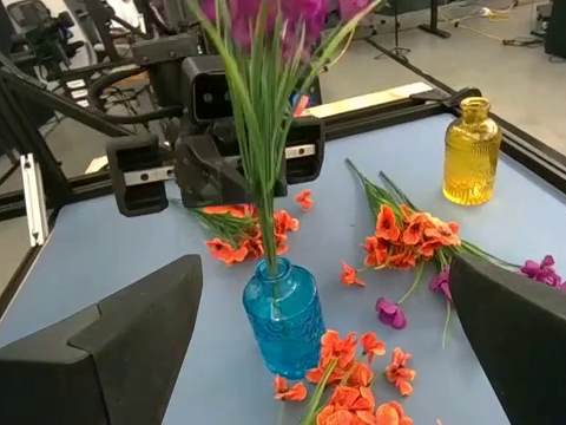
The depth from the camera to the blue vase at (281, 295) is 30.4 cm.
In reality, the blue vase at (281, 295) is 5.8 cm wide.
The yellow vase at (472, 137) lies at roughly 45.4 cm from the camera.
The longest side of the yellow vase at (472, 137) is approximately 13.6 cm.
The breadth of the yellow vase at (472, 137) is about 6.0 cm.
